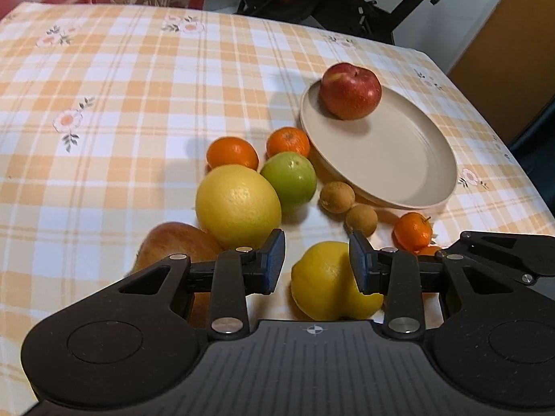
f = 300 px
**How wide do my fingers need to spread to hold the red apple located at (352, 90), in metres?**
Roughly 0.065 metres.

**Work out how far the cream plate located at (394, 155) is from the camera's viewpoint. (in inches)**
13.1 inches, roughly.

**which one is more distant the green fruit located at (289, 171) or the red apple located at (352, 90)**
The red apple is further.

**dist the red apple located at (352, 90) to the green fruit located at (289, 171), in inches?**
About 5.1 inches, straight-line.

